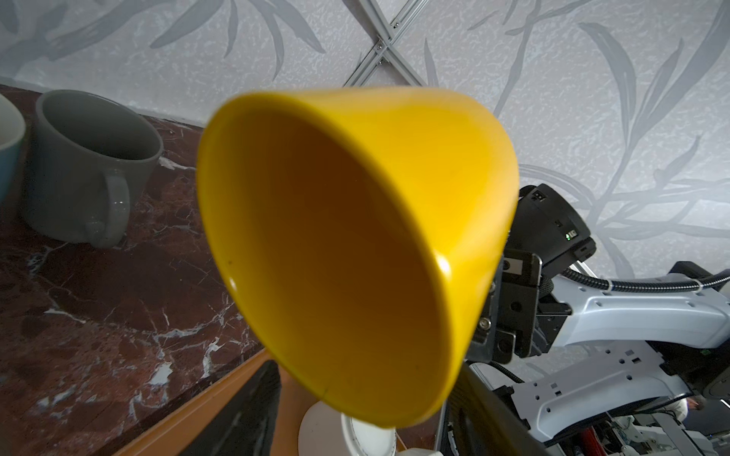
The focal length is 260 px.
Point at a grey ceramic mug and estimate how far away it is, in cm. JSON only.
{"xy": [110, 168], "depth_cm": 21.5}
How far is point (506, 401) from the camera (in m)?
0.411
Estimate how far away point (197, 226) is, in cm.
36.9
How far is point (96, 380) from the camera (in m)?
0.212
